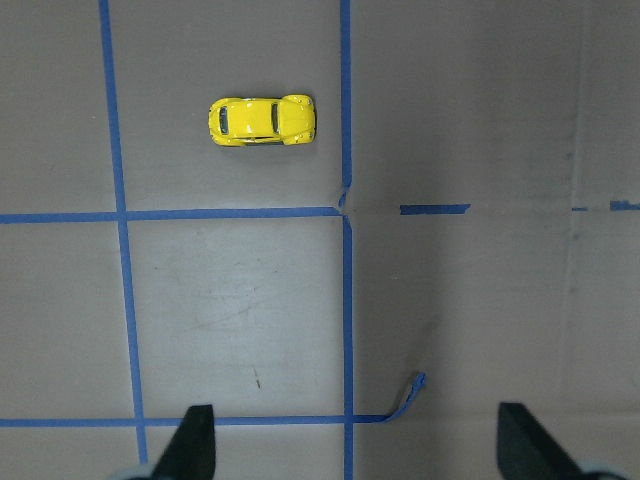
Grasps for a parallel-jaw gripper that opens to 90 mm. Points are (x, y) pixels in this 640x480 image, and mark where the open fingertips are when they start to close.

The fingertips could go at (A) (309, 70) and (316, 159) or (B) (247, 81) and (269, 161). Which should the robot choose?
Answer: B

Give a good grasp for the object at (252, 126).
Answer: [[261, 91], [264, 154]]

